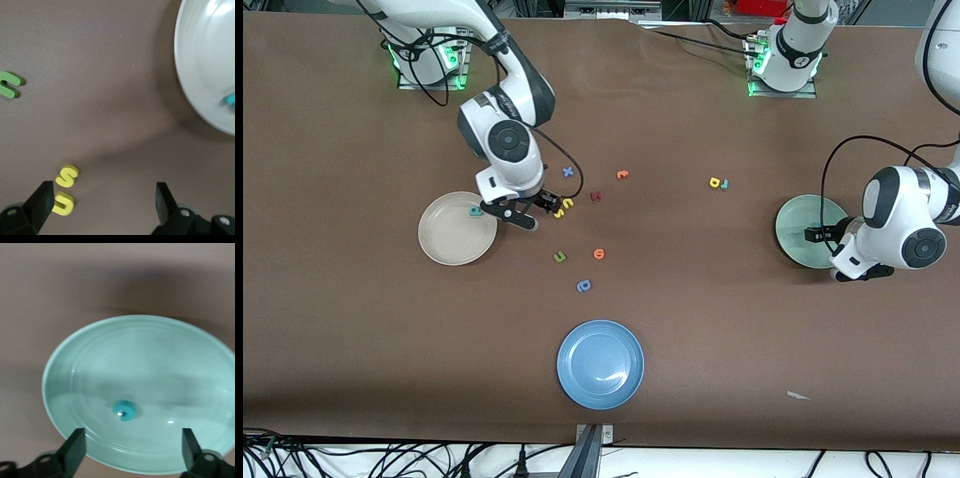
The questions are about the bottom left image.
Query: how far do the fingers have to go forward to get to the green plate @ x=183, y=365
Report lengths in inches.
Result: ~0.7 in
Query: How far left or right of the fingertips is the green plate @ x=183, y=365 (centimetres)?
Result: right by 4.5 cm
